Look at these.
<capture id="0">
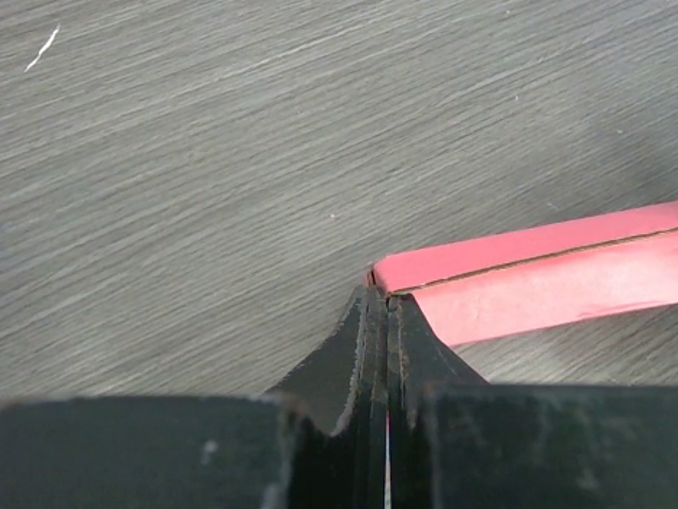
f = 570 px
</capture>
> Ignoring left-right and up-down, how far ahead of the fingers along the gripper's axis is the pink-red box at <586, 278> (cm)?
0.9 cm
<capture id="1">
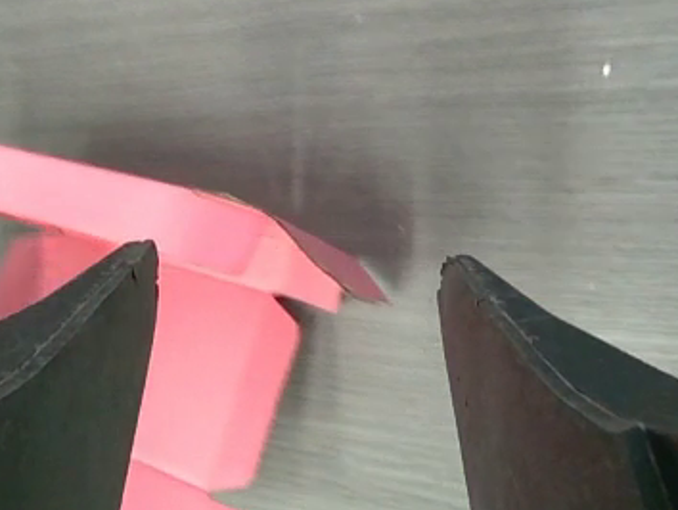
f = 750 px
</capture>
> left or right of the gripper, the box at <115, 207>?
Left
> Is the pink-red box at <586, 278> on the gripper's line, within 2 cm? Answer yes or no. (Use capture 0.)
No
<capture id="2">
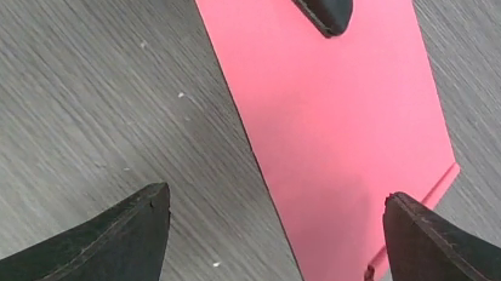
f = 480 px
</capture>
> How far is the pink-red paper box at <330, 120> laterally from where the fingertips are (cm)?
1.8 cm to the right
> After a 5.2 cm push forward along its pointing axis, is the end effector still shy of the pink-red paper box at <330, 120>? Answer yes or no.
No
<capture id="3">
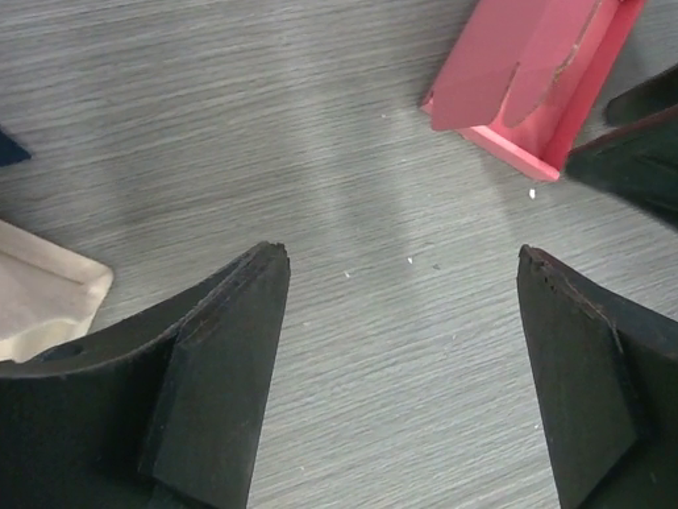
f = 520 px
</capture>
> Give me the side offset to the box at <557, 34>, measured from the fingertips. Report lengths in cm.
5.4 cm to the right
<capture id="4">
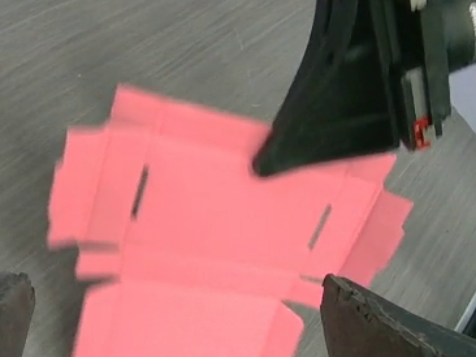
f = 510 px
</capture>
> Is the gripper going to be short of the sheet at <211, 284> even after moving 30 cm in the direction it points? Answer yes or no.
No
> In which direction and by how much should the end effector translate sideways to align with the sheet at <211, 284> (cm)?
2.2 cm to the right
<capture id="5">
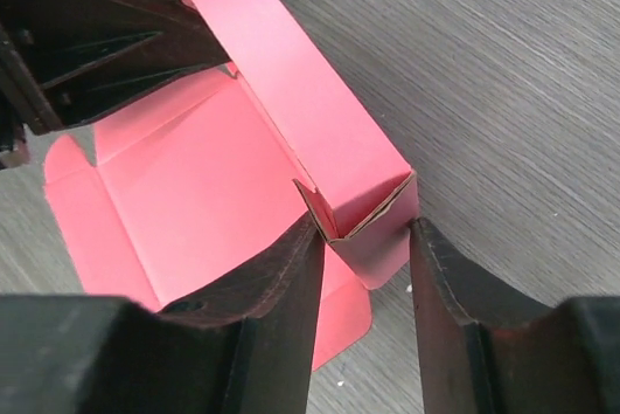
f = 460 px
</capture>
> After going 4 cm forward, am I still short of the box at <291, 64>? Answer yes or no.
No
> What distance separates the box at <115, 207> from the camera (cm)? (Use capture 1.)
24.8 cm
